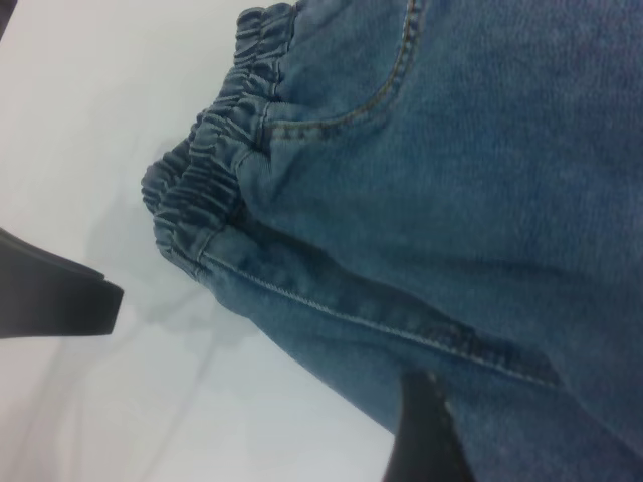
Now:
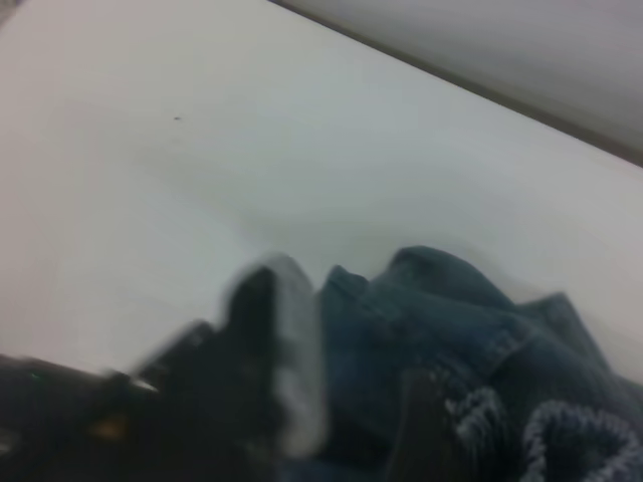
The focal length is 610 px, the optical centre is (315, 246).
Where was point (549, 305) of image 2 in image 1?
out of view
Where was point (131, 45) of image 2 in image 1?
out of view
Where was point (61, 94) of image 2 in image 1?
out of view
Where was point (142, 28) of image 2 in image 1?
out of view
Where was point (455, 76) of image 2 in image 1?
out of view
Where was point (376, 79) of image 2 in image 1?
out of view
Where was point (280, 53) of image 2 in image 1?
out of view
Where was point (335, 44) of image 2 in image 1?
out of view
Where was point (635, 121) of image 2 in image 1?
out of view
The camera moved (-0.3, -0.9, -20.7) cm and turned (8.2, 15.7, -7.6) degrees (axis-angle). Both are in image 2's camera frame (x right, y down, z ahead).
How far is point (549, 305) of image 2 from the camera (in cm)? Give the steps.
In image 1: out of view, so can't triangulate
Estimated depth ≈ 41.3 cm
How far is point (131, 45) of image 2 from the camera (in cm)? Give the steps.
In image 1: out of view, so can't triangulate
Estimated depth ≈ 68.8 cm
